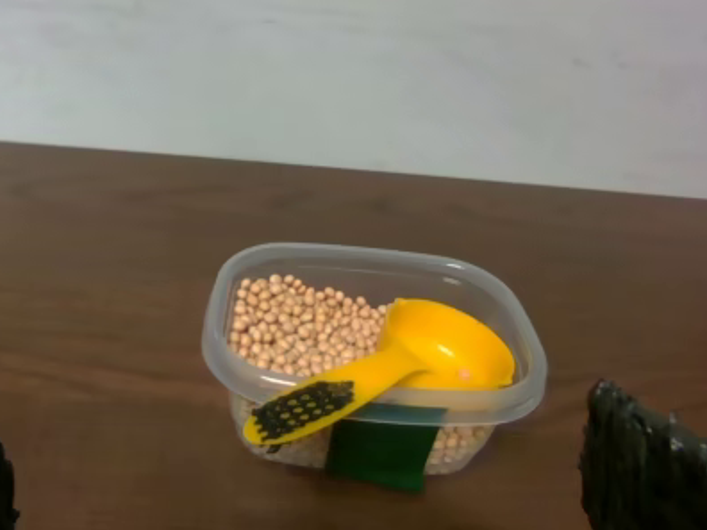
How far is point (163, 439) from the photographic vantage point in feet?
0.955

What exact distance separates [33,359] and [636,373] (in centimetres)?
38.2

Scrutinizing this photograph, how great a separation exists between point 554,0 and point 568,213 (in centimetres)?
20.3

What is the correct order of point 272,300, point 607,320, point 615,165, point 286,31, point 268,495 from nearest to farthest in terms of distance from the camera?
point 268,495 → point 272,300 → point 607,320 → point 286,31 → point 615,165

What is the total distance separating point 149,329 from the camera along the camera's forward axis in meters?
0.360

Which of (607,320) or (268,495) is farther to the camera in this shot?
(607,320)

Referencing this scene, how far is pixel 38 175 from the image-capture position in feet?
1.681

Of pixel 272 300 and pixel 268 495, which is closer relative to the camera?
pixel 268 495

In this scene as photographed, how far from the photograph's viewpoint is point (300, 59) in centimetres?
56.1

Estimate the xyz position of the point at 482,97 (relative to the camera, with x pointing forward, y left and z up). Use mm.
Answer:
(602, -128, 169)

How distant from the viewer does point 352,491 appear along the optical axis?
0.288 metres

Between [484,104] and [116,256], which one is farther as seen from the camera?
[484,104]

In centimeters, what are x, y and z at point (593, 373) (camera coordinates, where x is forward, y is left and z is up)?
(39.7, -15.3, -7.0)

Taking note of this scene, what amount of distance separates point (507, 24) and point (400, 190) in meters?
0.184

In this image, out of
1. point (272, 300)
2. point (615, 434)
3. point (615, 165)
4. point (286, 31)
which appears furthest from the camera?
point (615, 165)

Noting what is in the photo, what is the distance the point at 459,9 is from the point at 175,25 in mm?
268

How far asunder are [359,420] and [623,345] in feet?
0.873

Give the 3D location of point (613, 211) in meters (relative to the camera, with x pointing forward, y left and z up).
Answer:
(0.631, -0.263, 0.055)

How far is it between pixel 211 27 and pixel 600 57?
0.379 m

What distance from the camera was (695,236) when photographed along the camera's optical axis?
60.7 centimetres

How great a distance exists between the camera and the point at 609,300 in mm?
480

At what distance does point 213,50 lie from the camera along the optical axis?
546mm

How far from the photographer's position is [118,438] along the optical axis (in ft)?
0.941
